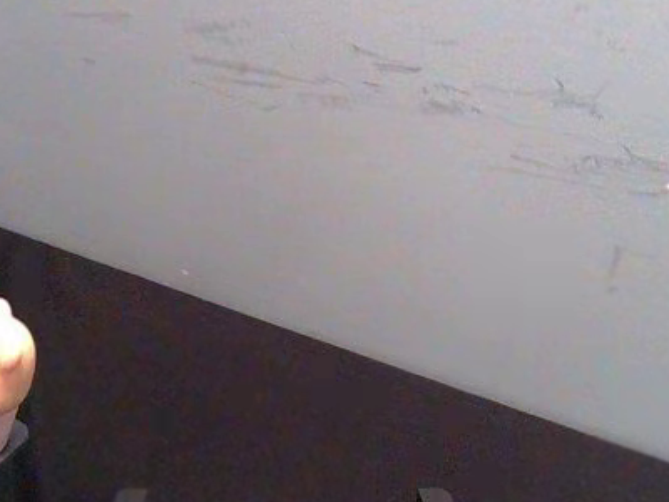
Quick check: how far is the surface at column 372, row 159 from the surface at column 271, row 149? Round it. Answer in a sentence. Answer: They're about 6 centimetres apart.
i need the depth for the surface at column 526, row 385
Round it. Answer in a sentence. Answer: The depth is 42 centimetres.
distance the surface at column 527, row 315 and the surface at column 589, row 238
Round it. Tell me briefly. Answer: 6 centimetres
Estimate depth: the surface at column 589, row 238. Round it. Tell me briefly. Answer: 38 centimetres.
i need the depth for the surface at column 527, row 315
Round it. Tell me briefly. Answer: About 40 centimetres.
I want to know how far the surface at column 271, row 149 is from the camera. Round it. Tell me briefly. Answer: Looks like 41 centimetres.
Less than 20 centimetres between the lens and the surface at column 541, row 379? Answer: nope
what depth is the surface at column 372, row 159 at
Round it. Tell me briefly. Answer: Looks like 39 centimetres.
